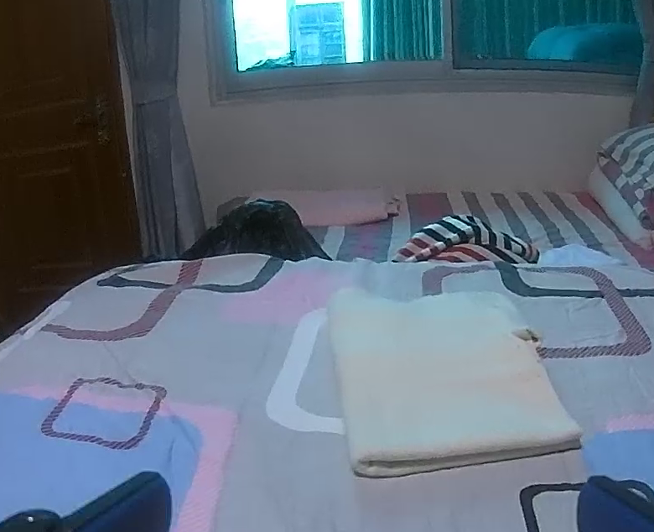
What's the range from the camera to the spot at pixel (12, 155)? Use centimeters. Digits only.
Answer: 245.4
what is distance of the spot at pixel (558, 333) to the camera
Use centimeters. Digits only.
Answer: 66.6
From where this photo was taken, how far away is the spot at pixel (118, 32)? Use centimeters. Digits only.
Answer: 211.6
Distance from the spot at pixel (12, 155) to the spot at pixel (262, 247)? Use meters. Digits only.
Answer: 1.773
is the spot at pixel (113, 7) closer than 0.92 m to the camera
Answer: No
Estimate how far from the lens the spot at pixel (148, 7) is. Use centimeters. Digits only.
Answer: 208.4
